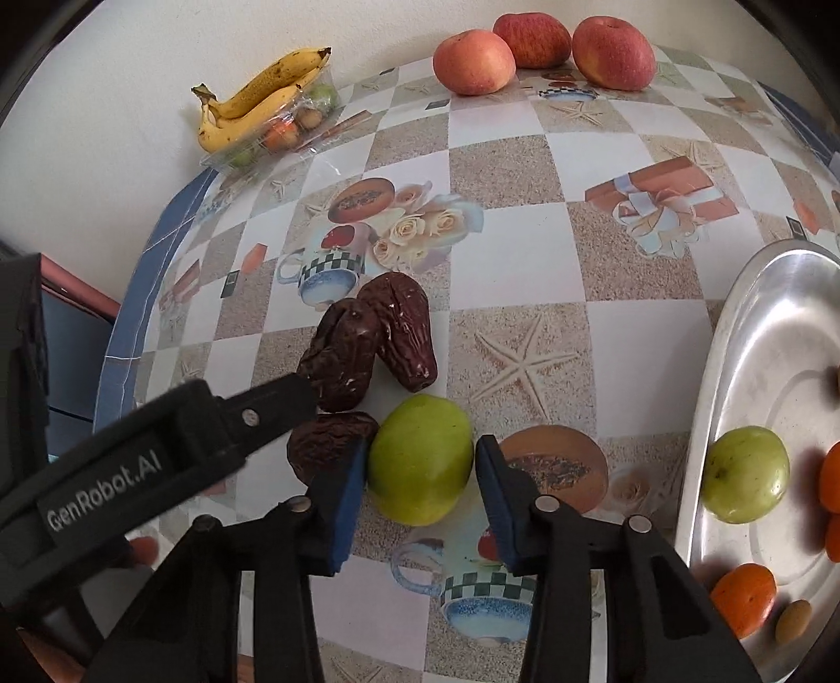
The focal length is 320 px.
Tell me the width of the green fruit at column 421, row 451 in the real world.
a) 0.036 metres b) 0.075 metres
a)
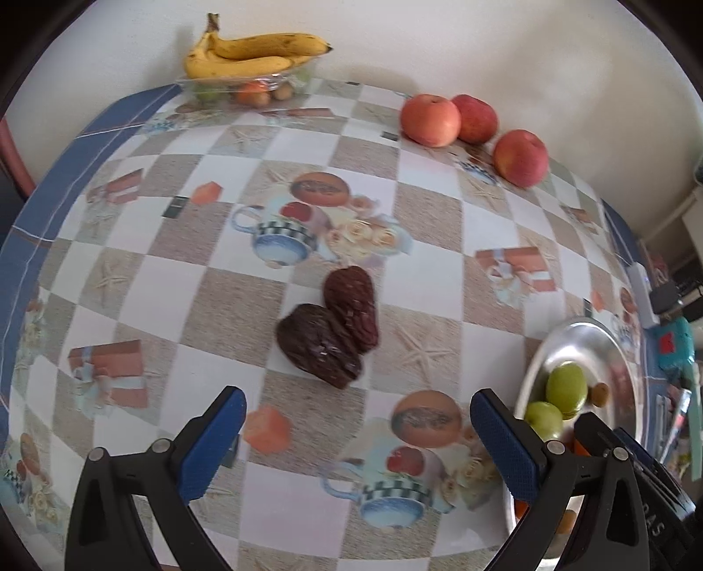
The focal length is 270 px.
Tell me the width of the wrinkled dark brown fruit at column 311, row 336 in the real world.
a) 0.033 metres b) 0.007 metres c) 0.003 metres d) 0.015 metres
a)
